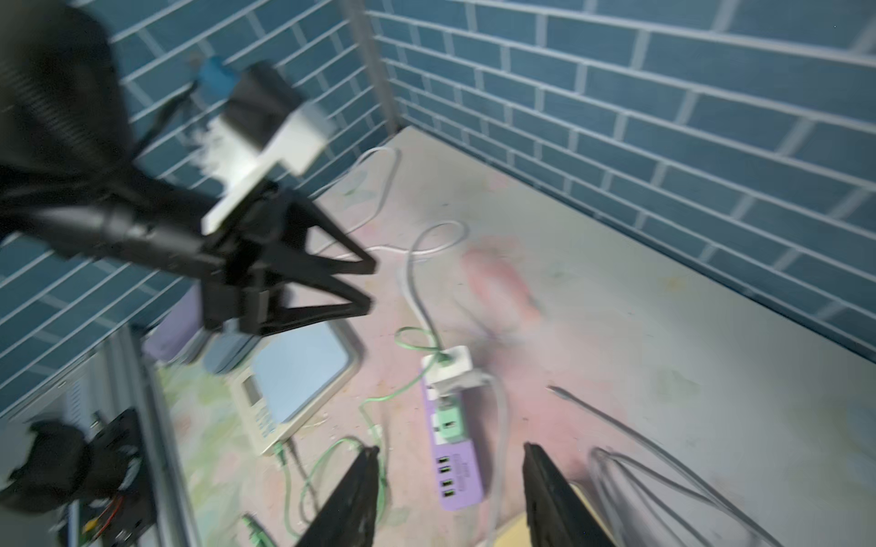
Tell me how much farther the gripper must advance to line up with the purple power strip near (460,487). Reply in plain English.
In the pointing direction, the distance still to close between the jaws and the purple power strip near (460,487) is 14.8 cm.
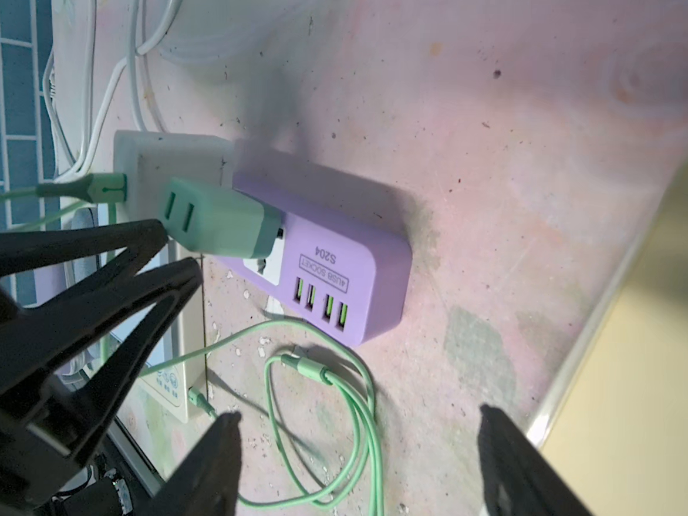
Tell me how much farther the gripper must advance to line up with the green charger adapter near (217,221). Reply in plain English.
In the pointing direction, the distance still to close between the jaws and the green charger adapter near (217,221) is 10.3 cm.
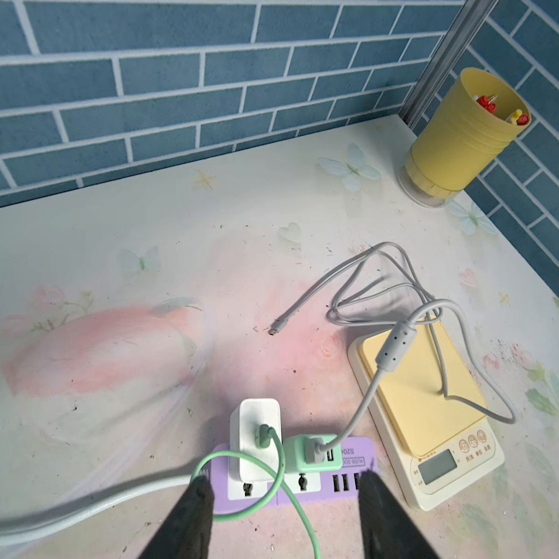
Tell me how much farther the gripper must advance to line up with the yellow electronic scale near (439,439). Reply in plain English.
In the pointing direction, the distance still to close between the jaws and the yellow electronic scale near (439,439) is 16.9 cm.
